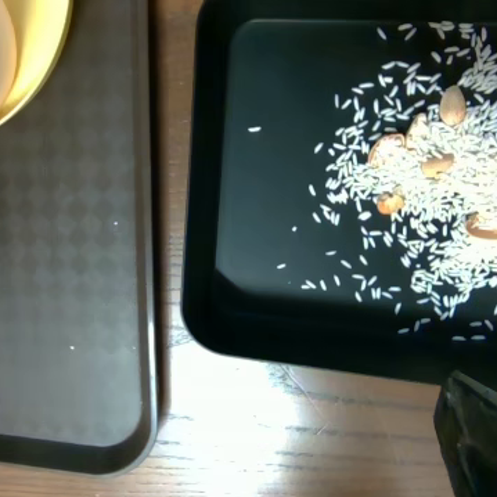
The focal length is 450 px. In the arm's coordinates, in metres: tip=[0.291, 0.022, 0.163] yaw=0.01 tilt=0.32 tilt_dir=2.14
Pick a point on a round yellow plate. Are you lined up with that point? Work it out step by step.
Round yellow plate: pixel (33, 25)
Spot straight below the gripper: (261, 260)
Gap right in the image ≈ -0.125 m
Gap up in the image ≈ 0.129 m
Image right, in the arm's axes = (cos(yaw), sin(yaw)) = (cos(0.01), sin(0.01)) = (1.000, 0.010)
Image up, in the arm's axes = (-sin(yaw), cos(yaw)) = (-0.010, 1.000)
Move = gap right × image right + gap up × image up = -0.125 × (1.000, 0.010) + 0.129 × (-0.010, 1.000) = (-0.126, 0.128) m
New position = tip + move = (0.291, 0.022) + (-0.126, 0.128) = (0.165, 0.150) m
Distance to move = √((-0.126)² + 0.128²) = 0.180 m
Lined up (within 0.02 m)? 0.180 ≥ 0.02, so no
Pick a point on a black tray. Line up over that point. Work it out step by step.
Black tray: pixel (285, 54)
Spot straight below the gripper: (261, 260)
Gap right in the image ≈ 0.011 m
Gap up in the image ≈ 0.113 m
Image right, in the arm's axes = (cos(yaw), sin(yaw)) = (cos(0.01), sin(0.01)) = (1.000, 0.010)
Image up, in the arm's axes = (-sin(yaw), cos(yaw)) = (-0.010, 1.000)
Move = gap right × image right + gap up × image up = 0.011 × (1.000, 0.010) + 0.113 × (-0.010, 1.000) = (0.010, 0.113) m
New position = tip + move = (0.291, 0.022) + (0.010, 0.113) = (0.301, 0.135) m
Distance to move = √(0.010² + 0.113²) = 0.113 m
Already lined up (within 0.02 m)? 0.113 ≥ 0.02, so no
